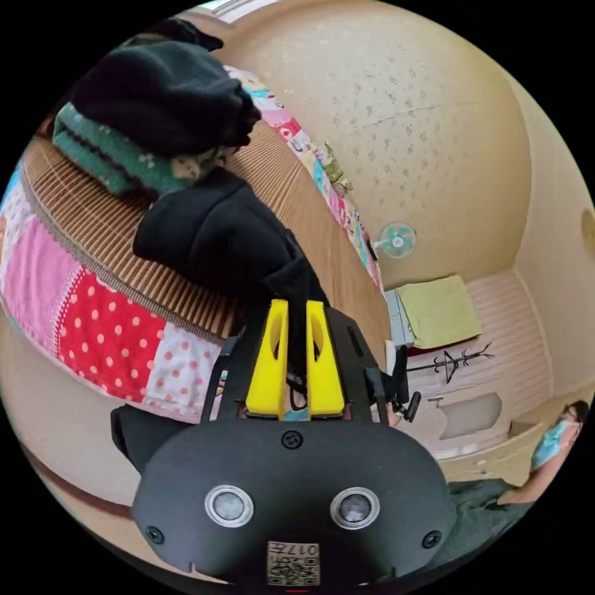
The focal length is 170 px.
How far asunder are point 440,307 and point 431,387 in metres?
1.082

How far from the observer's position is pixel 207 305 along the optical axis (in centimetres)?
19.8

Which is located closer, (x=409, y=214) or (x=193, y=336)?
(x=193, y=336)

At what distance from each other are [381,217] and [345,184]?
58.8 cm

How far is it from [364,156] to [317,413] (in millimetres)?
1692

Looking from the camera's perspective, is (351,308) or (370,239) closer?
(351,308)

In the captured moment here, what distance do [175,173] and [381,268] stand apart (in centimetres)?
234.2

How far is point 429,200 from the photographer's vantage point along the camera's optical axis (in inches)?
48.70

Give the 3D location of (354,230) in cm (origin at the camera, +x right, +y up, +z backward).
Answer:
(42.9, 55.2, -123.4)

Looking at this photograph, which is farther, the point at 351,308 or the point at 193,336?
the point at 351,308

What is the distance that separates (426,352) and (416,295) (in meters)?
0.809

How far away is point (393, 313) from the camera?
2206 mm

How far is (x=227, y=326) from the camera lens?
0.705ft

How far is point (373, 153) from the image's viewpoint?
3.400 feet

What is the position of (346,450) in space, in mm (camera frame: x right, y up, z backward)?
(15, -45, -42)

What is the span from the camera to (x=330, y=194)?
1.007 m

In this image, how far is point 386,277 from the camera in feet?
7.380

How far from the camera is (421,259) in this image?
6.128 feet

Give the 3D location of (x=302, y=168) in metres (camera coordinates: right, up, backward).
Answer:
(0.019, 0.604, -0.654)

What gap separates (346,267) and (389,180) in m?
1.166

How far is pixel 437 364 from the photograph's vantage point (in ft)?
5.920

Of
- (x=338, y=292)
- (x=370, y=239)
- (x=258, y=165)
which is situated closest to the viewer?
(x=258, y=165)

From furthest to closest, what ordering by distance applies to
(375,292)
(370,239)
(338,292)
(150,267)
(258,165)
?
(370,239), (375,292), (338,292), (258,165), (150,267)
